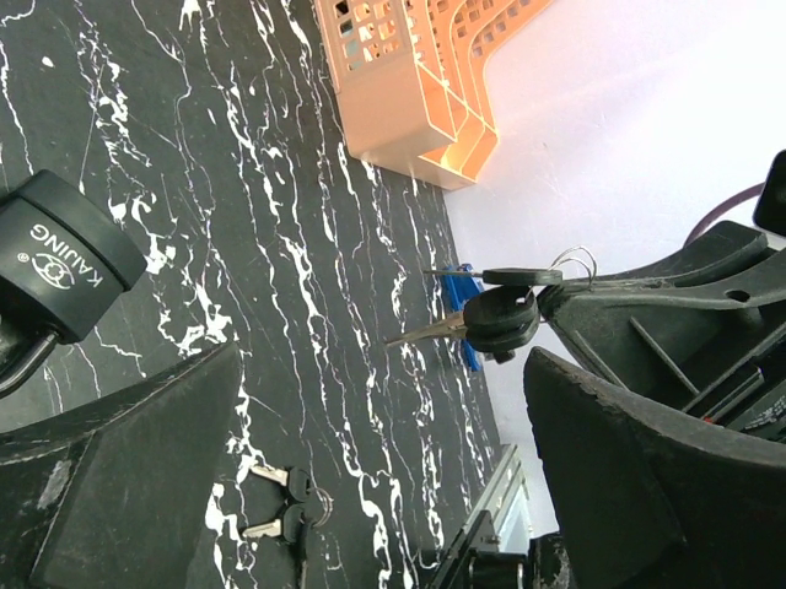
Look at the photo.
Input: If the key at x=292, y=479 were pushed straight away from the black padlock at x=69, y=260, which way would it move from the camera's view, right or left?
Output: Right.
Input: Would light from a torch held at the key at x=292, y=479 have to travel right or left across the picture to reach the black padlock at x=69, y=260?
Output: Left.
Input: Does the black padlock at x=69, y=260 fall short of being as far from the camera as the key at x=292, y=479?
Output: Yes.
